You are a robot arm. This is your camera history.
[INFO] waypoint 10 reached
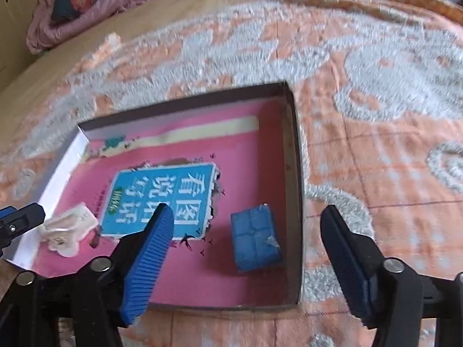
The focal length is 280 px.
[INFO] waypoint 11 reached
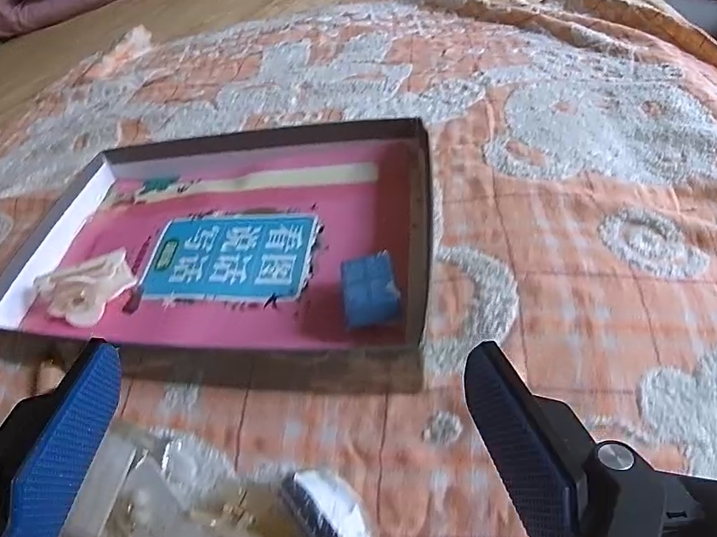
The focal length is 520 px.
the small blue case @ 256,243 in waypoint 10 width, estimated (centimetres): 3.0
